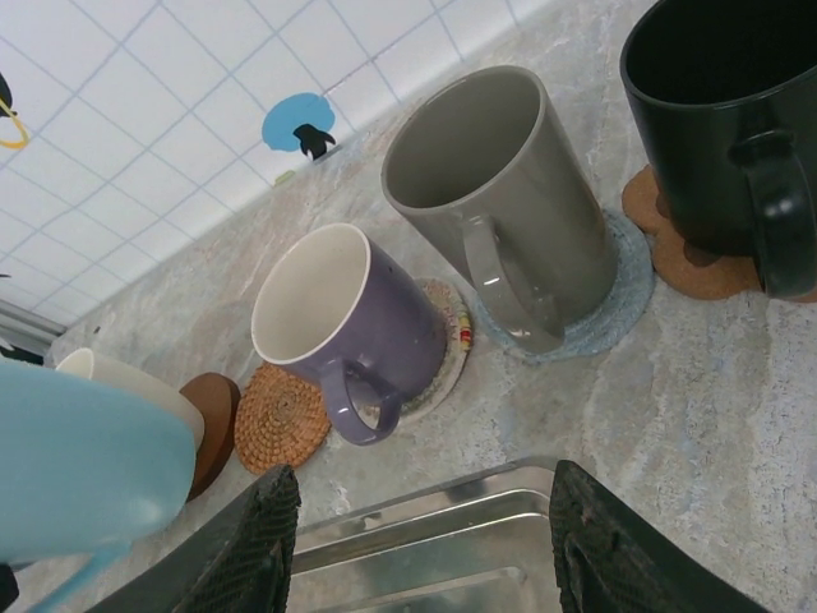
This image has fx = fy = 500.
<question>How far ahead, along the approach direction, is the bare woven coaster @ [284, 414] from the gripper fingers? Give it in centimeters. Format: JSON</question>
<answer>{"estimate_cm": 22.6}</answer>
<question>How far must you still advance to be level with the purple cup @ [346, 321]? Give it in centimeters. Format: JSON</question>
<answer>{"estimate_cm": 14.2}</answer>
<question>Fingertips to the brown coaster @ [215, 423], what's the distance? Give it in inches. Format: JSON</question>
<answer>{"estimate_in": 13.8}</answer>
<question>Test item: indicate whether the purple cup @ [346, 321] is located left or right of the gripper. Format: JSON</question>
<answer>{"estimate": "left"}</answer>
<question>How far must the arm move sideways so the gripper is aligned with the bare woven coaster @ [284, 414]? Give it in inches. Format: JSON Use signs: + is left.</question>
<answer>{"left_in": 4.0}</answer>
